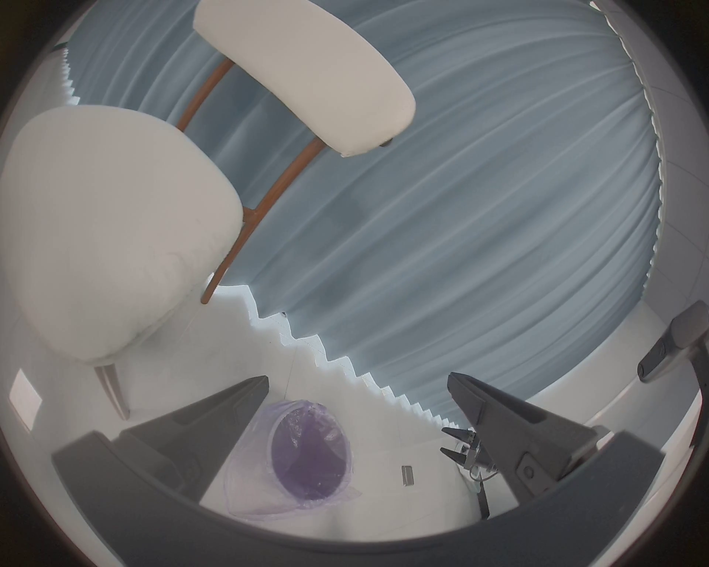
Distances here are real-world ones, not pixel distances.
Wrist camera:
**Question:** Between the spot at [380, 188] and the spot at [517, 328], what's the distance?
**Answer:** around 0.952 m

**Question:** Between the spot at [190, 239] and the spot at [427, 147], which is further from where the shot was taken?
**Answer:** the spot at [427, 147]

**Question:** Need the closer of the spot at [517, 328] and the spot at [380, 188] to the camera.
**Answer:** the spot at [380, 188]

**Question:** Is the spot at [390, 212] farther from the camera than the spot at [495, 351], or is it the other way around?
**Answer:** the spot at [495, 351]

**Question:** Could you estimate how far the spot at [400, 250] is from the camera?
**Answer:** around 0.569 m

